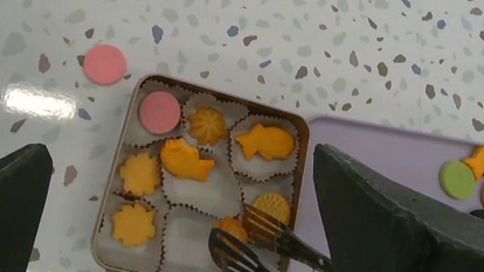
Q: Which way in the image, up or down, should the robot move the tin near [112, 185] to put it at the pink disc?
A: Up
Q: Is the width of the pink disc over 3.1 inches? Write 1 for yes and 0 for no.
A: 0
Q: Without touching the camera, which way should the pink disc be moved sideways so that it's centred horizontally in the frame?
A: Right
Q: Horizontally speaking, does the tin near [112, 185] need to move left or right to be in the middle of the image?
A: Right
